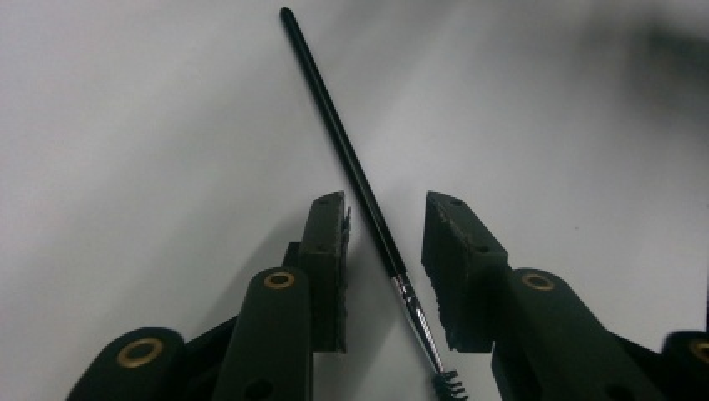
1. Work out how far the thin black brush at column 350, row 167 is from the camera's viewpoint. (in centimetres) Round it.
Its depth is about 12 centimetres.
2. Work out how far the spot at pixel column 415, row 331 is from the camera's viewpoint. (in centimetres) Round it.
Its depth is about 11 centimetres.
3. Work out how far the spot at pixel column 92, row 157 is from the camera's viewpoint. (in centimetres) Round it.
Its depth is about 11 centimetres.
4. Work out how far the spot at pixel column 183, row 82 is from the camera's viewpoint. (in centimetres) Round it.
Its depth is about 13 centimetres.
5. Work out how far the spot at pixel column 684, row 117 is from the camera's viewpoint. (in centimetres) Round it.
Its depth is about 16 centimetres.
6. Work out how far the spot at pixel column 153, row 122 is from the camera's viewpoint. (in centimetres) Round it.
Its depth is about 12 centimetres.
